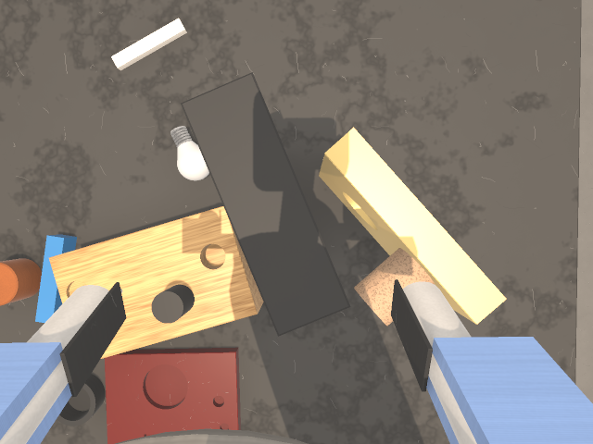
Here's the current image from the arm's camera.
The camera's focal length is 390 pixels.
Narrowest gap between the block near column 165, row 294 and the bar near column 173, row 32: 5.5 in
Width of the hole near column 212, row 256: 0.7 in
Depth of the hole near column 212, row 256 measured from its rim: 0.6 in
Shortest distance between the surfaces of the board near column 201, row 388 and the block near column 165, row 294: 0.2 in
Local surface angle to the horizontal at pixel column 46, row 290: 0 degrees
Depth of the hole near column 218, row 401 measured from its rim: 0.2 in
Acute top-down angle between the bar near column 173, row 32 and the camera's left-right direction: 29 degrees
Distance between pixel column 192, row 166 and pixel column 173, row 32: 4.6 in
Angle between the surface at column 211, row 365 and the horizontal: 0 degrees
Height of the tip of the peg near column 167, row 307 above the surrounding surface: 1.0 in
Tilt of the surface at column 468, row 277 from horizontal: 0 degrees
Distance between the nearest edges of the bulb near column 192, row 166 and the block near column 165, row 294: 1.1 in
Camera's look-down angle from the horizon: 88 degrees
